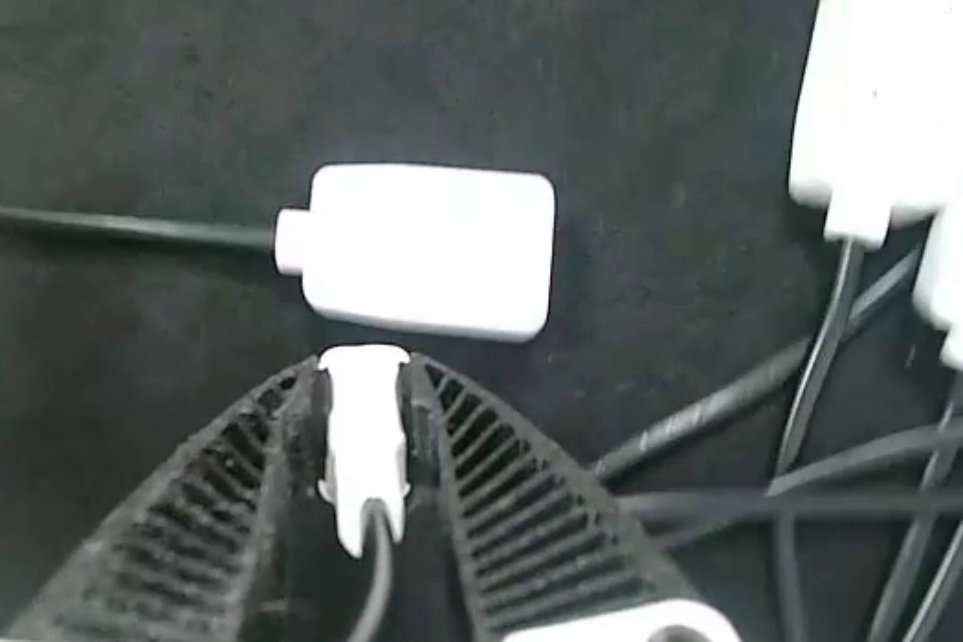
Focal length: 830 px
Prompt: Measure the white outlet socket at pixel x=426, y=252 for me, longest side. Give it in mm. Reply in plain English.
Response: The maximum extent of the white outlet socket at pixel x=426, y=252 is roughly 57 mm.

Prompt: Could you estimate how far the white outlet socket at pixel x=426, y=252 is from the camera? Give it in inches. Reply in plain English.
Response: Relative to the camera, the white outlet socket at pixel x=426, y=252 sits at a depth of 6.6 in.

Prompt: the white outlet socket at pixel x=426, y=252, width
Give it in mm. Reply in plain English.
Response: For the white outlet socket at pixel x=426, y=252, the width is 34 mm.

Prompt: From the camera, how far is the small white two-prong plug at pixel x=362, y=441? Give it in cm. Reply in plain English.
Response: Measured from the camera, the small white two-prong plug at pixel x=362, y=441 is 12.4 cm away.

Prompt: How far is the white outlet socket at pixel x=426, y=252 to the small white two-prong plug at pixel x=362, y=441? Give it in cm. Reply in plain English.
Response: The segment joining the white outlet socket at pixel x=426, y=252 and the small white two-prong plug at pixel x=362, y=441 has a length of 5.4 cm.

